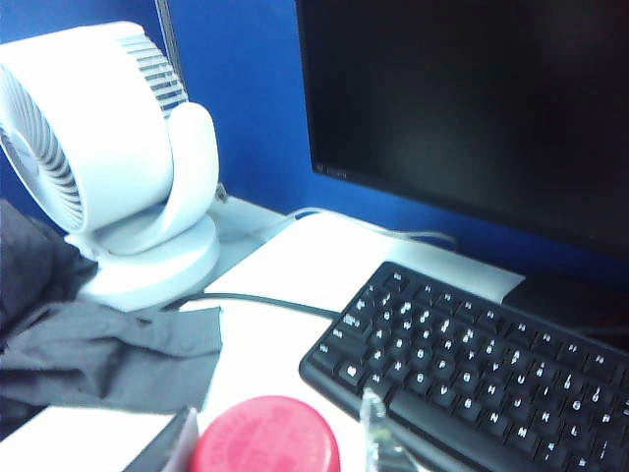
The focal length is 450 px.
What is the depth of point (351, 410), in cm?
34.8
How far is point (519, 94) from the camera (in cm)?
27.2
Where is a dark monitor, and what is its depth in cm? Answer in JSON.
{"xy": [482, 108], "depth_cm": 29.0}
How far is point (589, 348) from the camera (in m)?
0.35
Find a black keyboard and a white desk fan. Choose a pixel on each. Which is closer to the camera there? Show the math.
Black keyboard: pixel (487, 387), depth ≈ 33.6 cm
White desk fan: pixel (105, 140), depth ≈ 41.3 cm
Depths: 33.6 < 41.3
Closer: black keyboard
